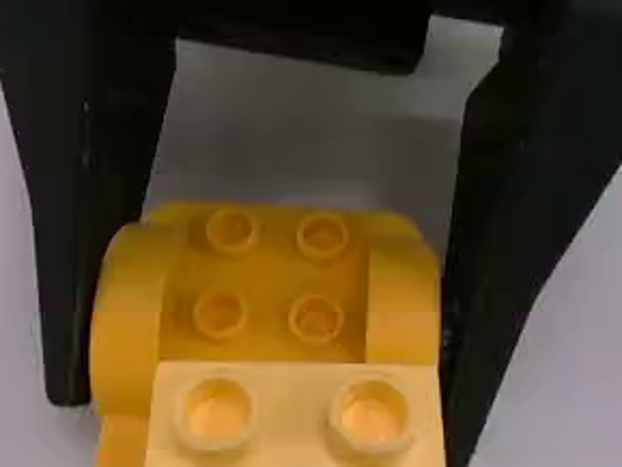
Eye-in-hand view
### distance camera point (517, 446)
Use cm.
Approximately 15.6 cm.

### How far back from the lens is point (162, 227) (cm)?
13.0 cm from the camera.

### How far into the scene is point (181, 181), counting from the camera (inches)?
Depth: 7.2 in.

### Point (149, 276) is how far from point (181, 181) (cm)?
Straight line: 6.3 cm.

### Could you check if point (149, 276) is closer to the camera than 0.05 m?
No

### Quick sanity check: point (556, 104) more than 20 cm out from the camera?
No

